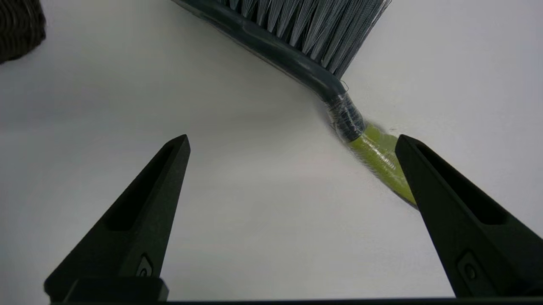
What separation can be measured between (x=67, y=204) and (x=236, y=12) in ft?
0.738

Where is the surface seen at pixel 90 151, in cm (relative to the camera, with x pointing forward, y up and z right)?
(23.2, 0.5, -15.9)

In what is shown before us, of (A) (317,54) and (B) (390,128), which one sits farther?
(B) (390,128)

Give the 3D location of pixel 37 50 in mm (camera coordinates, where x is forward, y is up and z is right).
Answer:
(220, 86, -193)

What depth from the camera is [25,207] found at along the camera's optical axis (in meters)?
0.248

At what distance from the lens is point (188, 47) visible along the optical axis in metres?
0.210

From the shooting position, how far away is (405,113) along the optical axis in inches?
8.05

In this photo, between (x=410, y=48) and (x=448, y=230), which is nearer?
(x=448, y=230)

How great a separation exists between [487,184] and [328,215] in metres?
0.124

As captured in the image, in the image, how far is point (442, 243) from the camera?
89 millimetres

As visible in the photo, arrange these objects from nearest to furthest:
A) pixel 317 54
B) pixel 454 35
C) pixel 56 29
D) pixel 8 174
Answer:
pixel 317 54
pixel 454 35
pixel 56 29
pixel 8 174

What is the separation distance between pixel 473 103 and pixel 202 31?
0.209m

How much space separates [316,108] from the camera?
0.688 ft

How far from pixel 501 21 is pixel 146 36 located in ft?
0.844

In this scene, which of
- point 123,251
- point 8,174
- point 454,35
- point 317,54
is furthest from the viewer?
point 8,174

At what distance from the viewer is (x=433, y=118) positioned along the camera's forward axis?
203 millimetres

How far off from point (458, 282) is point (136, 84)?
0.236m

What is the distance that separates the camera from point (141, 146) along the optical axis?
0.228 metres

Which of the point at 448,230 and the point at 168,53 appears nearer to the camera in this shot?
the point at 448,230

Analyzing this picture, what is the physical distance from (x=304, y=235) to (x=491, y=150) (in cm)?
15.7

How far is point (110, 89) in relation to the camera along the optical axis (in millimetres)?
221

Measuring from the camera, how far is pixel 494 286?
67 mm

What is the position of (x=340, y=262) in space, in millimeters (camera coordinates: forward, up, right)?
(231, -90, 55)
